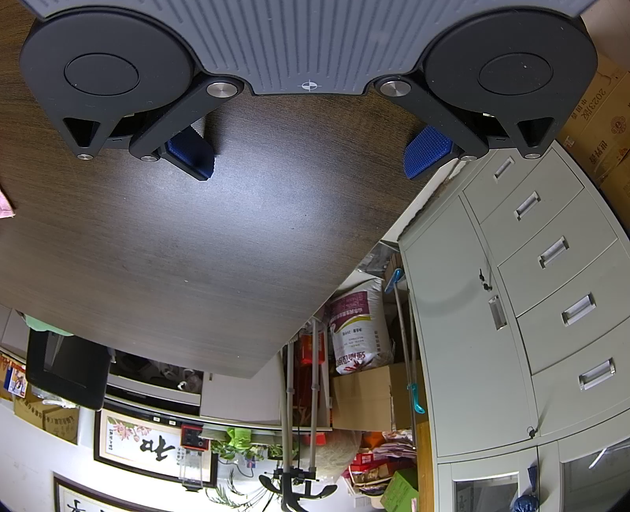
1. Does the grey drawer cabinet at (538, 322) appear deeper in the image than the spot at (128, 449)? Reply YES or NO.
NO
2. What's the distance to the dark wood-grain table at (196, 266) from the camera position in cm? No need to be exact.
about 24 cm
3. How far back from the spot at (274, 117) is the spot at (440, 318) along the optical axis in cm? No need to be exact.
about 86 cm
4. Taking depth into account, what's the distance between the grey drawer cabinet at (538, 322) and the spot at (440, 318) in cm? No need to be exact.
about 42 cm
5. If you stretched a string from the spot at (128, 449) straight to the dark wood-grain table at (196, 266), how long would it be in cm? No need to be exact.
about 203 cm
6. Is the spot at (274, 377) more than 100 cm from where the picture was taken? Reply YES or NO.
YES
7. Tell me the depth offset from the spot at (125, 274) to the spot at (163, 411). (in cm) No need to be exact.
about 92 cm
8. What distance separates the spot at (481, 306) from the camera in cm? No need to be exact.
about 82 cm
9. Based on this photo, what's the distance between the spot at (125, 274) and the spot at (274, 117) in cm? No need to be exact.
about 22 cm
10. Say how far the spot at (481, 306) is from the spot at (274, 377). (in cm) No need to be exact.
about 113 cm
